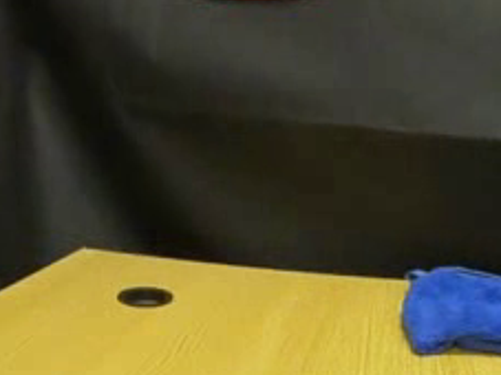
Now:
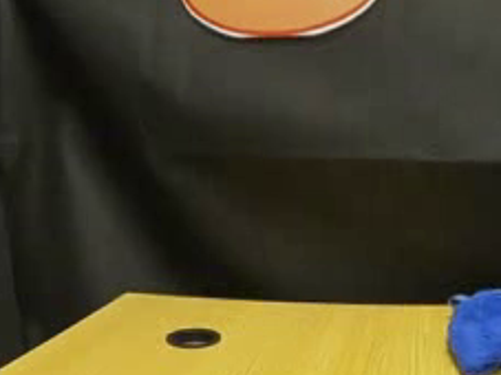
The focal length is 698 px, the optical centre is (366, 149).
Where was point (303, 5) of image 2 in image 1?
out of view
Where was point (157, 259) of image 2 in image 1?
[116, 215]
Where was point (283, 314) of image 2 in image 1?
[238, 278]
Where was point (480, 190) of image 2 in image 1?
[444, 165]
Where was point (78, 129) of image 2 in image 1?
[45, 82]
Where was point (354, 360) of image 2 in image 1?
[306, 330]
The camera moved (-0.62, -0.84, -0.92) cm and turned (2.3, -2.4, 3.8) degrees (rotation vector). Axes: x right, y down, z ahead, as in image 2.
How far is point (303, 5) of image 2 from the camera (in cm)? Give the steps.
Same point in image 1: out of view, so can't triangulate
Depth: about 78.9 cm
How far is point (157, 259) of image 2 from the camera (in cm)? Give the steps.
Same point in image 1: (116, 215)
Lens distortion: too large to triangulate
Depth: about 84.4 cm
